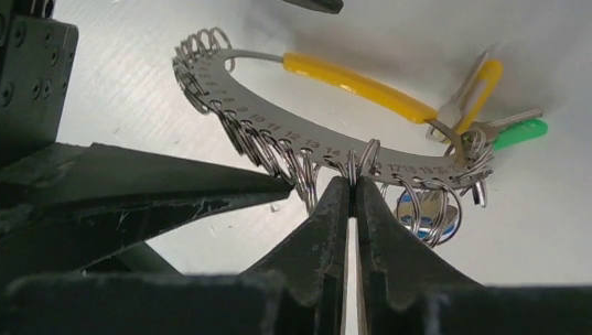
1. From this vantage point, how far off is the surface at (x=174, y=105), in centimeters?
26.1
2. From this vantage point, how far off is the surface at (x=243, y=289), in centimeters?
3.5
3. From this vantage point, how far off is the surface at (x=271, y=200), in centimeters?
16.5
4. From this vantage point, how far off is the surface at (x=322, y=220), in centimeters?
10.8
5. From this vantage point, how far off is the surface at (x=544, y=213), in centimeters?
24.3
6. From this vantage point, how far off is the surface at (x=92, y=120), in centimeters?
27.2
